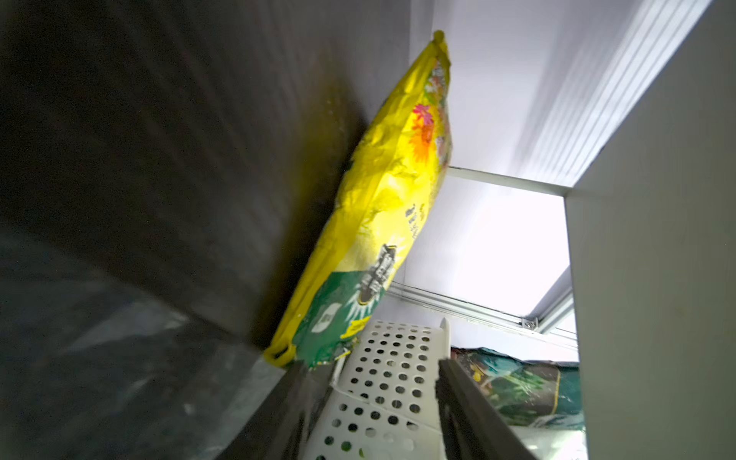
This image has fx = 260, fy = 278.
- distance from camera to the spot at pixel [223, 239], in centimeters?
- Roughly 6.5 centimeters.
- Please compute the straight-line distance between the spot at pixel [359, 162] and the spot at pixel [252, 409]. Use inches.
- Looks like 4.0 inches.
